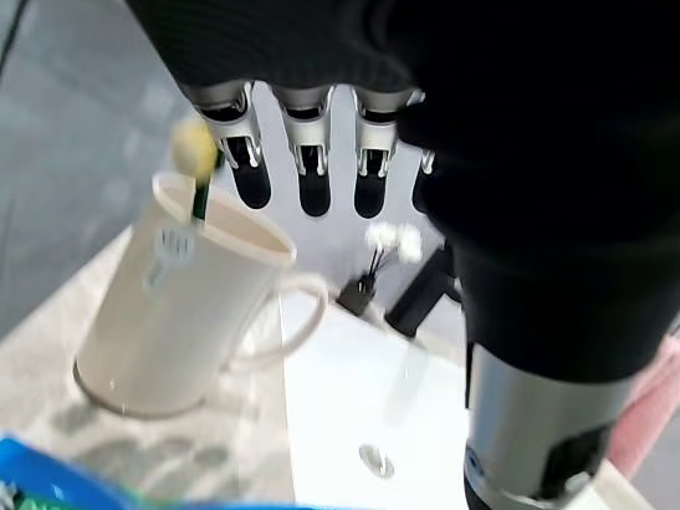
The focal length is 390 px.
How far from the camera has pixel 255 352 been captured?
0.332 metres

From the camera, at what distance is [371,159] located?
0.502 ft

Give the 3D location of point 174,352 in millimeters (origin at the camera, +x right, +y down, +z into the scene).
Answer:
(-93, 56, 223)

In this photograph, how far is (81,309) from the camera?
0.274m

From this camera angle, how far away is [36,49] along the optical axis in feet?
1.491

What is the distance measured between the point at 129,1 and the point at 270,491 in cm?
23.3

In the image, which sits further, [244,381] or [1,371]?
[244,381]

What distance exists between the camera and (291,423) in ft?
0.925

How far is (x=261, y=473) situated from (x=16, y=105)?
0.495 meters

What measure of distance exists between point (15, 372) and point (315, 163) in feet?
0.614

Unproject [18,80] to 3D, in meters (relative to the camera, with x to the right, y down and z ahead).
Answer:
(-0.352, -0.191, 0.460)

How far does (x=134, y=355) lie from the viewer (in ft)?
0.716

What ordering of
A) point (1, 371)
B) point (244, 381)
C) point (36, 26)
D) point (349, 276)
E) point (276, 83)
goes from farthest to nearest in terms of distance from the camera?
point (349, 276) → point (36, 26) → point (244, 381) → point (1, 371) → point (276, 83)

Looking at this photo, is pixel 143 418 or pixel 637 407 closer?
pixel 143 418

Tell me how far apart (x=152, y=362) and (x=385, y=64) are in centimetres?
21.2

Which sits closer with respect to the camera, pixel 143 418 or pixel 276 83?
pixel 276 83

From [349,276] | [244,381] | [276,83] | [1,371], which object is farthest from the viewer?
[349,276]

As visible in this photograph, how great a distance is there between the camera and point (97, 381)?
0.219 metres

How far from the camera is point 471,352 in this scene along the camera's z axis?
73mm

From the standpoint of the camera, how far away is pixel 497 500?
0.080 meters

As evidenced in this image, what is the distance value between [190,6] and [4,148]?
1.823 feet

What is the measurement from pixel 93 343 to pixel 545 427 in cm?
23.7

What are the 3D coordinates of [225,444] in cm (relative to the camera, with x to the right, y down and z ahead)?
(-6.9, 11.5, 23.2)
